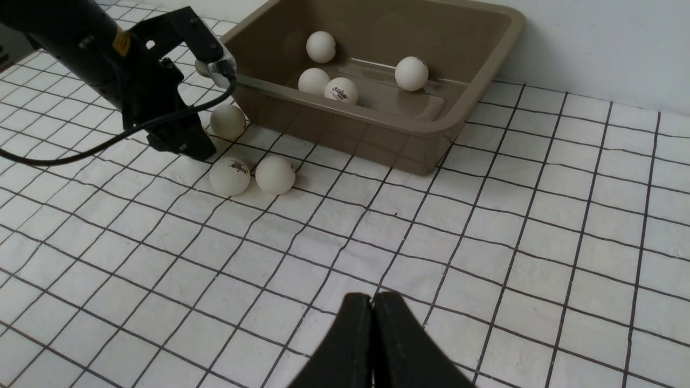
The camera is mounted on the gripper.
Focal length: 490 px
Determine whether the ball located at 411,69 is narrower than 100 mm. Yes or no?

Yes.

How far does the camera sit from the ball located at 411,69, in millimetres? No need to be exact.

591 mm.

